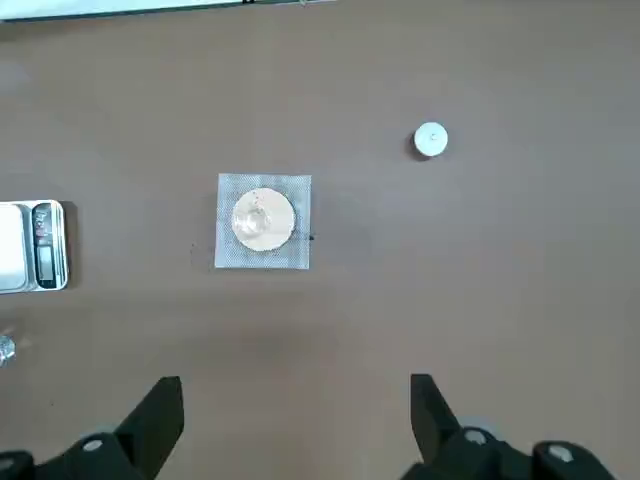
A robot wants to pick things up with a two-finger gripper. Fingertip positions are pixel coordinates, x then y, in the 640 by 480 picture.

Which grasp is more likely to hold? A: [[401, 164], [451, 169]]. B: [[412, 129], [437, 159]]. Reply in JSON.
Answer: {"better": "B", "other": "slips"}

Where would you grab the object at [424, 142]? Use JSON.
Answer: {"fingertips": [[412, 126], [441, 159]]}

